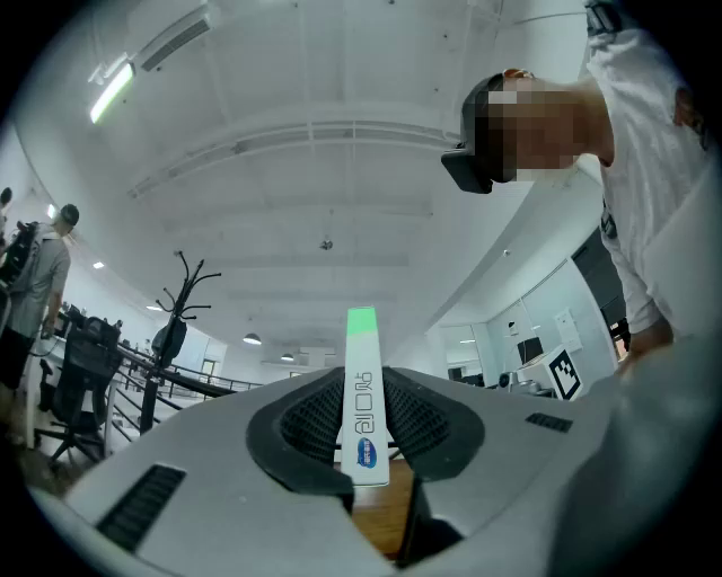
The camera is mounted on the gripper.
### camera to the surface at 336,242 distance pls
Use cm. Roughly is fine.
388cm

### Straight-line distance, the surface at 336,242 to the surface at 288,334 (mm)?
5806mm

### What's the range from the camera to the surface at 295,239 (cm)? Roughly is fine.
370cm

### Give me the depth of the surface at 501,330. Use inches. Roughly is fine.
150in

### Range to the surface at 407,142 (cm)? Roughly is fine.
193cm

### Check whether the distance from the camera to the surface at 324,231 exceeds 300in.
no

